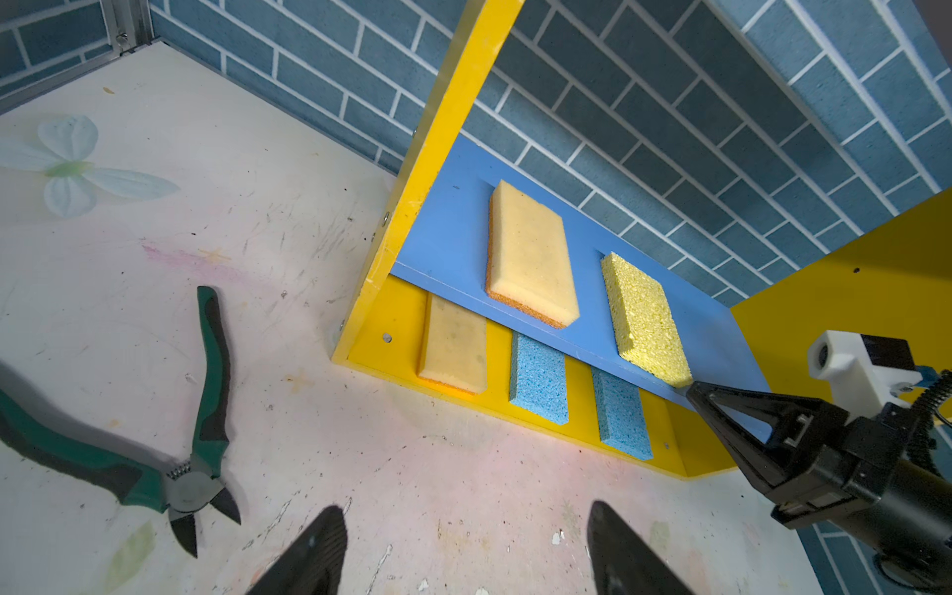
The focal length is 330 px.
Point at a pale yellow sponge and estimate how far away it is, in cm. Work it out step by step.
Position in the image: (646, 331)
Edge pixels: (619, 256), (660, 379)
Apparent span = √((660 − 619)² + (379 − 256)²) = 130 px
Actual span ≈ 12.2 cm
Depth = focal length × actual span / apparent span = 330 × 12.2 / 130 = 31.0 cm
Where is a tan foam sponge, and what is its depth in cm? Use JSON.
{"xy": [530, 281], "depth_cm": 23.6}
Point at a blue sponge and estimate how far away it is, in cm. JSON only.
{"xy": [537, 377], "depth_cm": 39.6}
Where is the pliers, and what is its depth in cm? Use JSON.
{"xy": [180, 490], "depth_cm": 20.8}
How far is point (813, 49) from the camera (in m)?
0.370
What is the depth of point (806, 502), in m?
0.202
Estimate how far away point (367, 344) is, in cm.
32.2
